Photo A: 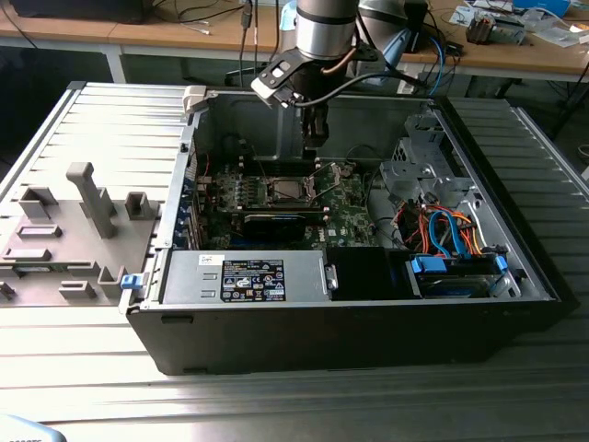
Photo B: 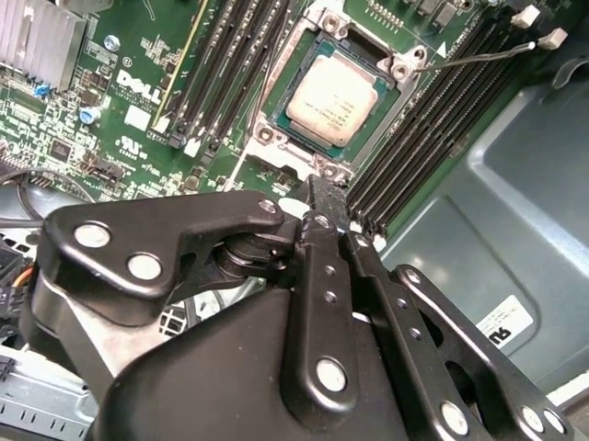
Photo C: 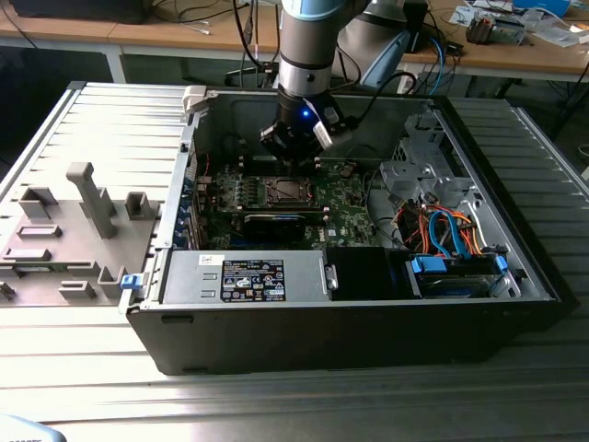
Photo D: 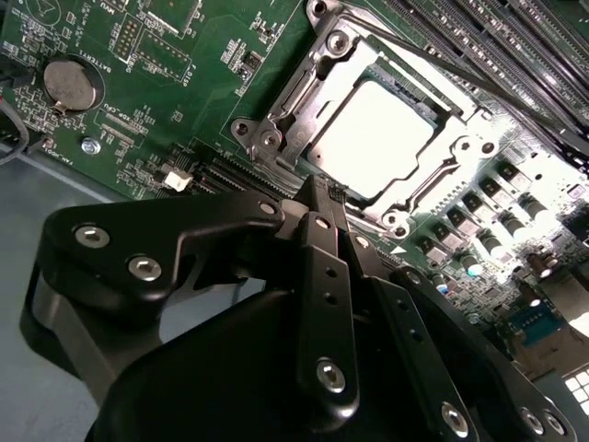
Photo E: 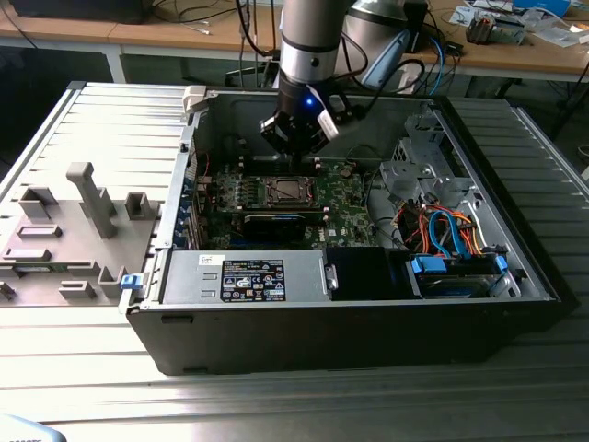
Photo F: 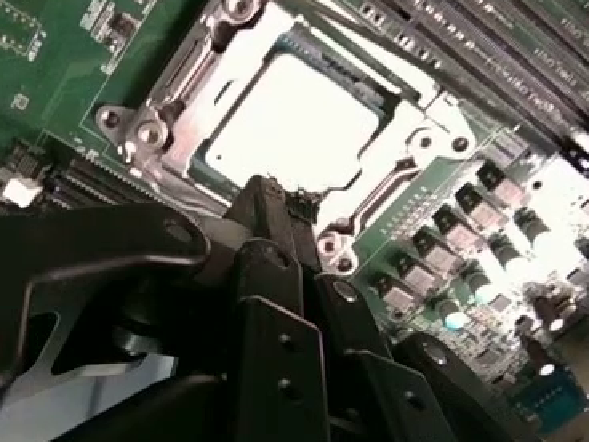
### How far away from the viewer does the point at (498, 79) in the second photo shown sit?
About 21cm.

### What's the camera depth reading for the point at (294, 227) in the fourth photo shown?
Its depth is about 12cm.

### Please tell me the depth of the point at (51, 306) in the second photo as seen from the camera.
I'd estimate 7cm.

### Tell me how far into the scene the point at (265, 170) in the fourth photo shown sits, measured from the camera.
It's roughly 17cm from the lens.

